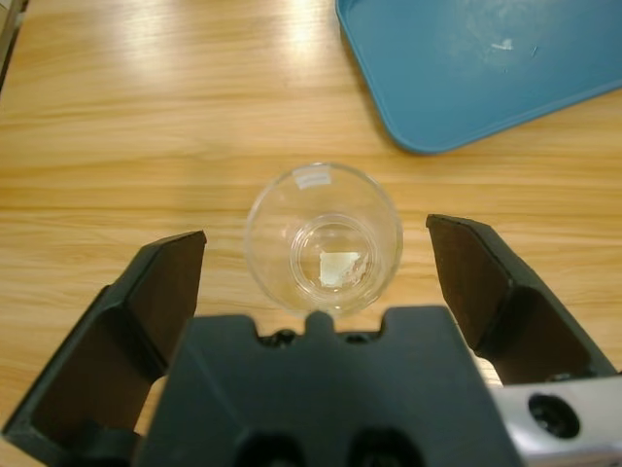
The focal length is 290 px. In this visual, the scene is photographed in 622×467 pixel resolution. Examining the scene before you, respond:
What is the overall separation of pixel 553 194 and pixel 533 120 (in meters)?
0.056

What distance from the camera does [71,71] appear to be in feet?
0.912

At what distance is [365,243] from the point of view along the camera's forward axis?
209 millimetres

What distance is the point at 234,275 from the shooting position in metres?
0.223

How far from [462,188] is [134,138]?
27.4 centimetres

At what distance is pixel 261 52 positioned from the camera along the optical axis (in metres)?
0.246

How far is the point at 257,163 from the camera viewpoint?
9.15 inches

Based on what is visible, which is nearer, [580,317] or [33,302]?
[580,317]

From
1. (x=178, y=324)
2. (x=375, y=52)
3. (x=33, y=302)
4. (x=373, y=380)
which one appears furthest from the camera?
(x=33, y=302)

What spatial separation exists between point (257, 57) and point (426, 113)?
15.0 cm

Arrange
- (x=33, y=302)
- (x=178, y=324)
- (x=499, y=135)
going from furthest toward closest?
(x=33, y=302)
(x=499, y=135)
(x=178, y=324)

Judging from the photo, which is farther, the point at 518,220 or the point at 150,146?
the point at 150,146

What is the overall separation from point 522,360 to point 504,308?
1.4 centimetres

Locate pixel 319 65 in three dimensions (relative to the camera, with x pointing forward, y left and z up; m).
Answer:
(0.235, -0.001, 0.152)

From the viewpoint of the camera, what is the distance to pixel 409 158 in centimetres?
21.4

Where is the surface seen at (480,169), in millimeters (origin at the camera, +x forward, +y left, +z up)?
(205, -116, 59)

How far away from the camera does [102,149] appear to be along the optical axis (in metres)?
0.258

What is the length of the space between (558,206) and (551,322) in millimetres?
175

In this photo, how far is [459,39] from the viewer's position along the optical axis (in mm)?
218

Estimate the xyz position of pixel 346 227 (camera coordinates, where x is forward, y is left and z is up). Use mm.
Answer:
(213, -21, 19)

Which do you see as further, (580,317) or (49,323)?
(49,323)

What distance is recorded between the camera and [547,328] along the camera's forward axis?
0.218 feet

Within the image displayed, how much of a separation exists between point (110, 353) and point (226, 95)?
238mm
